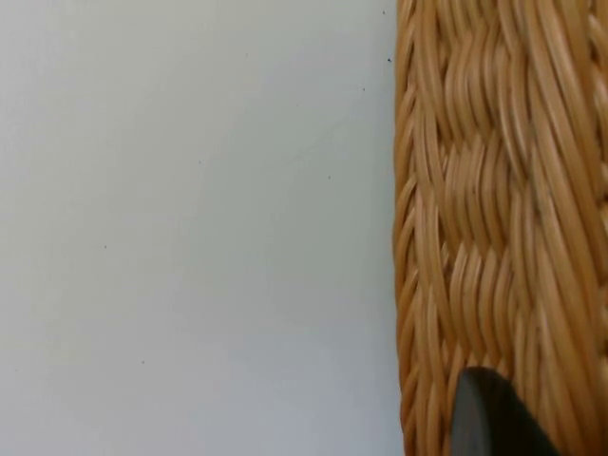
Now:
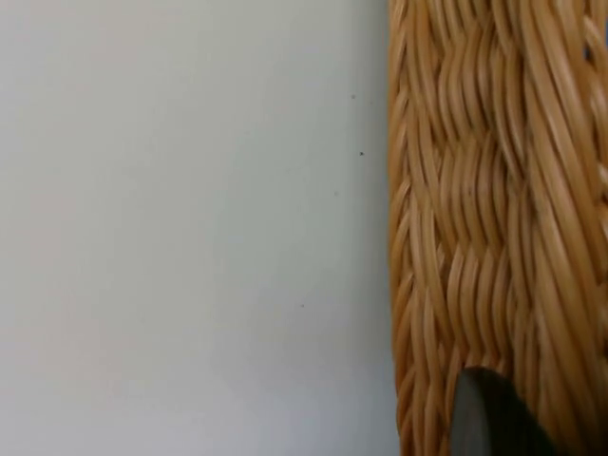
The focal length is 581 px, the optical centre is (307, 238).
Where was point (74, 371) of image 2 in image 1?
[151, 189]
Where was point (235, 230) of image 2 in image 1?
[277, 106]
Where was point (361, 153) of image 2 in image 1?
[387, 60]
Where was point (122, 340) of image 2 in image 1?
[186, 173]
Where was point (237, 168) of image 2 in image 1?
[281, 58]
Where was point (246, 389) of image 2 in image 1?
[280, 232]
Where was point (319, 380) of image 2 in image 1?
[342, 239]
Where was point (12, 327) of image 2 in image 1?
[110, 147]
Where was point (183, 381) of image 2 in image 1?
[231, 214]
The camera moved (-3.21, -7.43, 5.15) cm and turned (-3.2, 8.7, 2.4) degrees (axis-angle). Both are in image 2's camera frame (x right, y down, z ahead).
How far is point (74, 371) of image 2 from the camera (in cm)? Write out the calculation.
In image 1: (151, 189)
Lens distortion: small
Corrected for the turn = (151, 189) rotated by (3.2, -8.7, -2.4) degrees = (47, 161)
Parallax in y = 161 - 371 = -210 px
Pixels from centre = 161 - 238 = -77 px
Depth = (focal length × move down - pixels from centre × move ahead) / parallax = (581 × (-7.43) - (-77) × 5.15) / (-210) = (-4316.83 - (-396.55)) / (-210) = -3920.28 / (-210) = 18.7 cm
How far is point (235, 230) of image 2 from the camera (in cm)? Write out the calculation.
In image 1: (277, 106)
Lens distortion: small
Corrected for the turn = (277, 106) rotated by (3.2, -8.7, -2.4) degrees = (180, 72)
Parallax in y = 72 - 230 = -158 px
Pixels from centre = 72 - 238 = -166 px
Depth = (focal length × move down - pixels from centre × move ahead) / parallax = (581 × (-7.43) - (-166) × 5.15) / (-158) = (-4316.83 - (-854.9)) / (-158) = -3461.93 / (-158) = 21.9 cm
